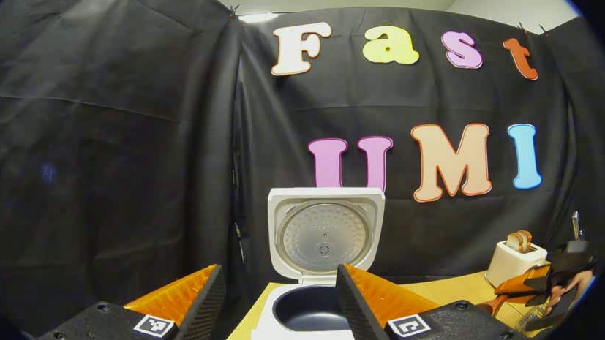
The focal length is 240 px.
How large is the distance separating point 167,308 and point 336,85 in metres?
0.966

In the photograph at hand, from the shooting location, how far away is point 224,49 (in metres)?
0.904

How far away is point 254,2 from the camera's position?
972 millimetres

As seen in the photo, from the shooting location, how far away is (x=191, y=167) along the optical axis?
2.422 feet

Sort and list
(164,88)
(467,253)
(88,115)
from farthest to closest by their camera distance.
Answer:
(467,253) > (164,88) > (88,115)

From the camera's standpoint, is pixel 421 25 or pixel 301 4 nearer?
pixel 421 25

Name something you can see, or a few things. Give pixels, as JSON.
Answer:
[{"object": "rice cooker", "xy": [315, 329]}]

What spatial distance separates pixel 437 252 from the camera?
2.412 feet

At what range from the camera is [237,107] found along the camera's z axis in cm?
98.3

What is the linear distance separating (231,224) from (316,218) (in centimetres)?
56.0

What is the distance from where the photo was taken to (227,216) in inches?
34.38

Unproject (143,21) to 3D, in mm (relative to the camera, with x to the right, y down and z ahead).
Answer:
(-451, -495, 425)

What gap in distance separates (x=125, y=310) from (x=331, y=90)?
97.1 cm

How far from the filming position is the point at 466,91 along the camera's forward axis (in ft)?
2.385

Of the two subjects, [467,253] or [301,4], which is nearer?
[467,253]

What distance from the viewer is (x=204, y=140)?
31.53 inches

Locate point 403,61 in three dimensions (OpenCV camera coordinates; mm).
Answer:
(436, -509, 817)

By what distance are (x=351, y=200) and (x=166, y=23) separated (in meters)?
0.820
